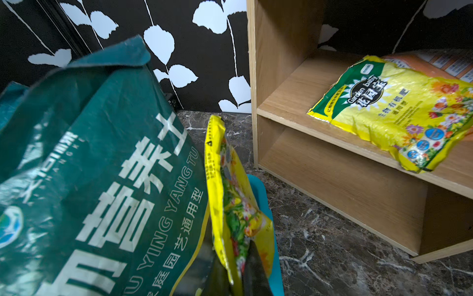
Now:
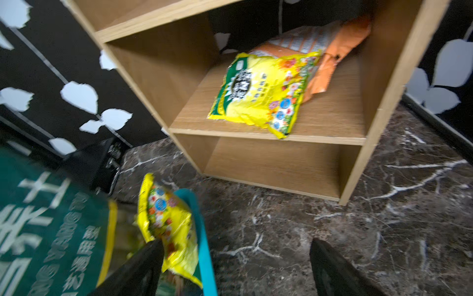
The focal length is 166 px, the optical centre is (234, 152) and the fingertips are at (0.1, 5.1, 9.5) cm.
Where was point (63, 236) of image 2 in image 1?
[178, 189]
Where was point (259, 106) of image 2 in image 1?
[391, 124]
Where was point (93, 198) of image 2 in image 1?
[200, 157]
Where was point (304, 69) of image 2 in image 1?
[471, 102]
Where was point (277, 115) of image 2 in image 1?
[419, 143]
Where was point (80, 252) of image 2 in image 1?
[187, 213]
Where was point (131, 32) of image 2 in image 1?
out of view
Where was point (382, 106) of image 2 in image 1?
out of view
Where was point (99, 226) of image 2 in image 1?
[202, 191]
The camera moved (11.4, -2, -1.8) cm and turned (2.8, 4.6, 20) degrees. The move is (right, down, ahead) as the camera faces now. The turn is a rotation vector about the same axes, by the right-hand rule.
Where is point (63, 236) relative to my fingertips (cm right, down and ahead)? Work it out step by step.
Match in image 1: (178, 189)
Lens distortion: small
Corrected for the turn = (178, 189) rotated by (-2.8, -4.6, -20) degrees = (180, 219)
Parallax in x = 180 - 63 = 117 px
Pixels from centre = 180 - 234 = -54 px
Depth = (focal length × move right - pixels from centre × move ahead) / parallax = (166 × 11.4 - (-54) × (-1.8)) / 117 = (1892.4 - 97.2) / 117 = 1795.2 / 117 = 15.3 cm
Right of the camera ≈ -15.8 cm
Down from the camera ≈ 7.2 cm
Offset = (right, down, depth) - fingertips = (-15.8, 7.2, 15.3) - (0.1, 5.1, 9.5) = (-15.9, 2.1, 5.8) cm
Between the fingers? no
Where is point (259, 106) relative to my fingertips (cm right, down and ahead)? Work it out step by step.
Match in image 1: (391, 124)
Lens distortion: small
Corrected for the turn = (391, 124) rotated by (-2.8, -4.6, -20) degrees = (350, 88)
Parallax in x = 350 - 259 = 91 px
Pixels from centre = 350 - 234 = 116 px
Depth = (focal length × move right - pixels from centre × move ahead) / parallax = (166 × 11.4 - 116 × (-1.8)) / 91 = (1892.4 - (-208.8)) / 91 = 2101.2 / 91 = 23.1 cm
Right of the camera ≈ 3.5 cm
Down from the camera ≈ -5.9 cm
Offset = (right, down, depth) - fingertips = (3.5, -5.9, 23.1) - (0.1, 5.1, 9.5) = (3.4, -11.0, 13.6) cm
Between the fingers? no
